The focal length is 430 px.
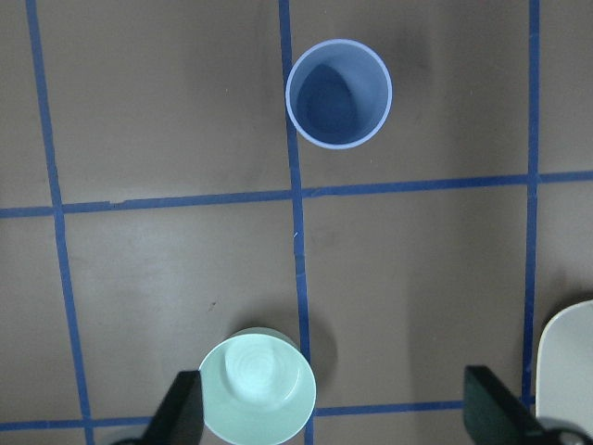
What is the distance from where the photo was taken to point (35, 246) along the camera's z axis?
44.4 centimetres

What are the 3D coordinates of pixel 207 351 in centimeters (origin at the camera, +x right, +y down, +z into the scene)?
(-10.2, 14.3, 46.1)

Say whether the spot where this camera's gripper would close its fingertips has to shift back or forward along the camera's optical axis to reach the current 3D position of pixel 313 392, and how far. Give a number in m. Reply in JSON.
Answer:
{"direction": "forward", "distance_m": 0.264}

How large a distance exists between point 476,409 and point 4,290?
1.601ft

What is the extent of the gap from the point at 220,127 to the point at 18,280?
0.269 meters

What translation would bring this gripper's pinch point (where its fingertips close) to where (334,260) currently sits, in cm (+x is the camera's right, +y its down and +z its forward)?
(2.2, -1.7, 28.5)

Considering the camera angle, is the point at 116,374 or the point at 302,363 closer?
the point at 302,363

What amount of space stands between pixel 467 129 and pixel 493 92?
4.2cm

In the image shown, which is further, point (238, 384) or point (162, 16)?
point (238, 384)

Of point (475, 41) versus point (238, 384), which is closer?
point (475, 41)

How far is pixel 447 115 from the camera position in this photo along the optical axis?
0.421 meters

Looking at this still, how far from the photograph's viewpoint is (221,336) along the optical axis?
0.458 m

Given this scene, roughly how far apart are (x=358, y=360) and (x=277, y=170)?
220 millimetres

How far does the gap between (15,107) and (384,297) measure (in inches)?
16.48

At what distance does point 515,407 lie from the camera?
0.116 meters

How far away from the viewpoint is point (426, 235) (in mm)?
440

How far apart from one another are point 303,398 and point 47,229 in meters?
0.317

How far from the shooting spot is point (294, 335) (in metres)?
0.457

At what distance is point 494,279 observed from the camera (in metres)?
0.447

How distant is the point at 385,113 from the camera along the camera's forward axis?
32.2 cm

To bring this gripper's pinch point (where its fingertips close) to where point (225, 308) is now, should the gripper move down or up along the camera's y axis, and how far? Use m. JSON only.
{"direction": "down", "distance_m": 0.034}

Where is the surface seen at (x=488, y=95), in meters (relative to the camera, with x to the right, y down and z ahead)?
(0.182, -0.122, 0.417)

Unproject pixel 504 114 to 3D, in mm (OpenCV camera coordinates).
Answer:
(199, -103, 420)

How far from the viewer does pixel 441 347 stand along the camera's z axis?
0.458 meters

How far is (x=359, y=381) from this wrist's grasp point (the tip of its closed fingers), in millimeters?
331
